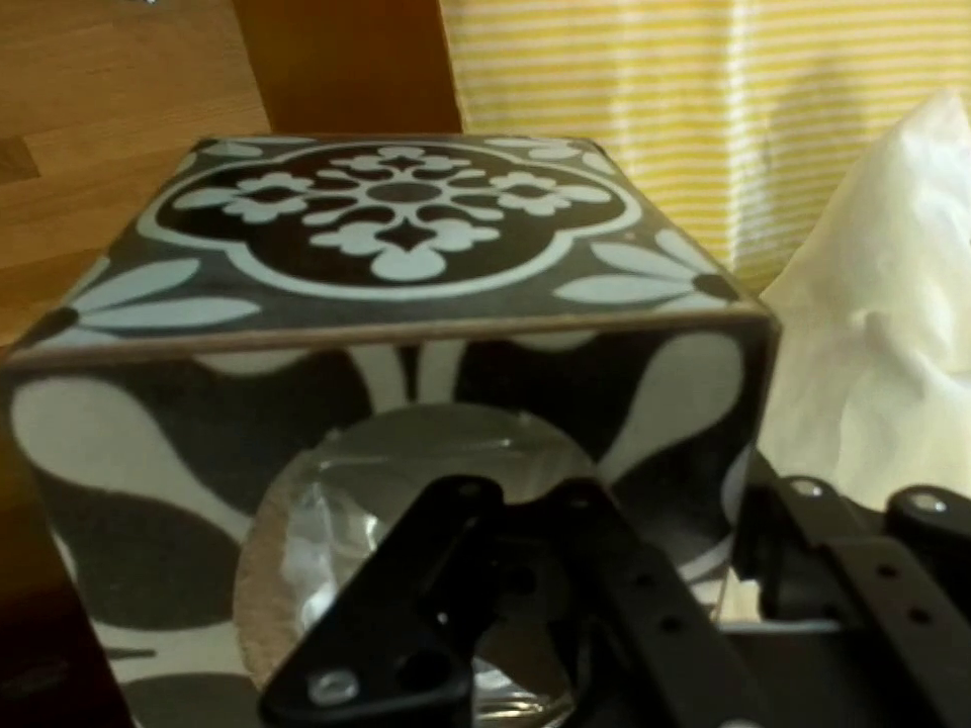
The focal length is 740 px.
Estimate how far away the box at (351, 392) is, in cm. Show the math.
True size ≈ 11.5 cm
Endpoints: (42, 495), (722, 269)
Size in pixels = √((722 - 42)² + (495 - 269)²) = 717 px
Distance = focal length × true size / size in pixels = 740 × 11.5 / 717 = 11.9 cm
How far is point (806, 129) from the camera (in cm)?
40.6
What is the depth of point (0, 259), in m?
1.097
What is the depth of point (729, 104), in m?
0.382
